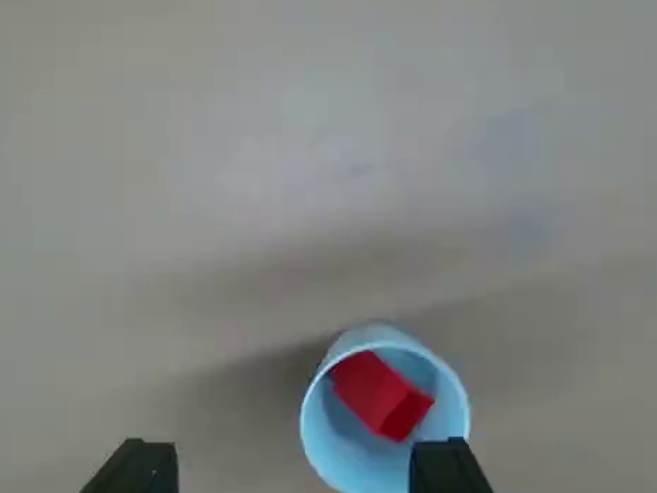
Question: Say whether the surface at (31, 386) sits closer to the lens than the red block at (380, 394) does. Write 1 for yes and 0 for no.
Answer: 0

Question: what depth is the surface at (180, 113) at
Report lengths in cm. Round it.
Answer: The camera is 31 centimetres from the surface at (180, 113).

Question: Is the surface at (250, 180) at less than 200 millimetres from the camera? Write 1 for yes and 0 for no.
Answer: 0

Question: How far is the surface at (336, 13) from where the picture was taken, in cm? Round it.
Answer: About 31 centimetres.

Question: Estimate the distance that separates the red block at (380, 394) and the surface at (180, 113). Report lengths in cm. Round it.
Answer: ~19 centimetres

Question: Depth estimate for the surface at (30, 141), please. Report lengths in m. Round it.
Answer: Depth: 0.31 metres.

